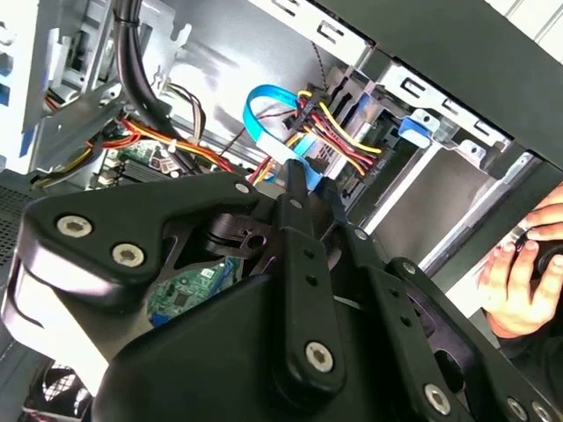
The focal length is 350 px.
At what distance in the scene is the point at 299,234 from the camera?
0.331 ft

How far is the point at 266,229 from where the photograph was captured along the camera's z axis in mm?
118

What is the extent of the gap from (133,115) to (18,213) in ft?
0.45

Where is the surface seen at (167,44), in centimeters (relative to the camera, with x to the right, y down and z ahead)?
(-8.1, -11.8, 24.6)

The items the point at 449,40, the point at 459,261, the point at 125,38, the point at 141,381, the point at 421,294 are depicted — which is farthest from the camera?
the point at 459,261

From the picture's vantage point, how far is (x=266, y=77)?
319 mm

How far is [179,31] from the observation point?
0.24 metres

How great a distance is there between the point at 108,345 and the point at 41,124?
157 millimetres

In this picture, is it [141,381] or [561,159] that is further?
[561,159]

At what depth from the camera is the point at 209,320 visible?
0.227 feet

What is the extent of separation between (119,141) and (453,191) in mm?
272

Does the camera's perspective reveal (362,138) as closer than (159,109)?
Yes

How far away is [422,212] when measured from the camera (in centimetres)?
27.6

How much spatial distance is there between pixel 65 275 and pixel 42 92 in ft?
0.40

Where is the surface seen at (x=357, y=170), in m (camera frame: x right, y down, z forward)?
(0.044, -0.023, 0.201)

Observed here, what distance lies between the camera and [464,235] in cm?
21.0

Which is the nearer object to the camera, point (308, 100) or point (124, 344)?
point (124, 344)

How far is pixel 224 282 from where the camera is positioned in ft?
1.31

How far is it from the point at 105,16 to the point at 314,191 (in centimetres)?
14.9

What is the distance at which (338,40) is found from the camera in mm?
152

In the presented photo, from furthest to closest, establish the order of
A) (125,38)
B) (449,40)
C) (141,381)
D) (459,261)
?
(459,261), (125,38), (449,40), (141,381)

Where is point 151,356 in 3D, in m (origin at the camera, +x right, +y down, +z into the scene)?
(-0.021, 0.025, 0.058)

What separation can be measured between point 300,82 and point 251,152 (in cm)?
8.5
